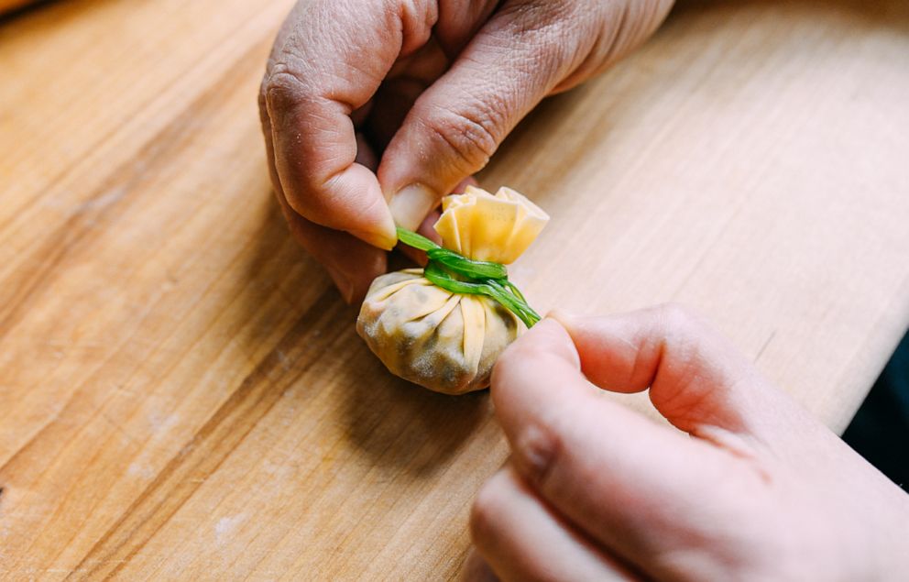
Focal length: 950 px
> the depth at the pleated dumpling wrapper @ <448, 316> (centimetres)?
approx. 24.2 cm
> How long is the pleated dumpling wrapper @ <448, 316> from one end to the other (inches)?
approx. 2.2 in
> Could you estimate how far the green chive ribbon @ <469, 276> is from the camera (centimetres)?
approx. 24.7 cm
